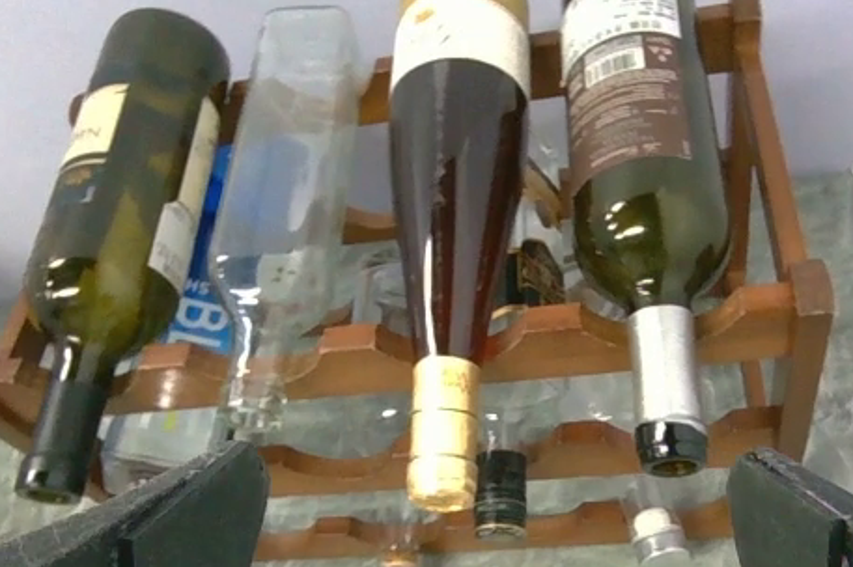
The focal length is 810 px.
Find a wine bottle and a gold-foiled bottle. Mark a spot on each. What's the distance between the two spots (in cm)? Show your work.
Wine bottle: at (635, 142), depth: about 36.4 cm
Gold-foiled bottle: at (460, 161), depth: about 38.6 cm
Gap across the image: about 8.1 cm
Depth gap = 38.6 - 36.4 = 2.2 cm
Distance = sqrt(gap across the image^2 + depth gap^2) = sqrt(8.1^2 + 2.2^2) = 8.4 cm
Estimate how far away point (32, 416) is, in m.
0.424
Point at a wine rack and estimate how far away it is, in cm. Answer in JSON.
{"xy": [777, 319], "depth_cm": 35.0}
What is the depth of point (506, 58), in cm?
41.7
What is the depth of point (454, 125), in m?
0.393
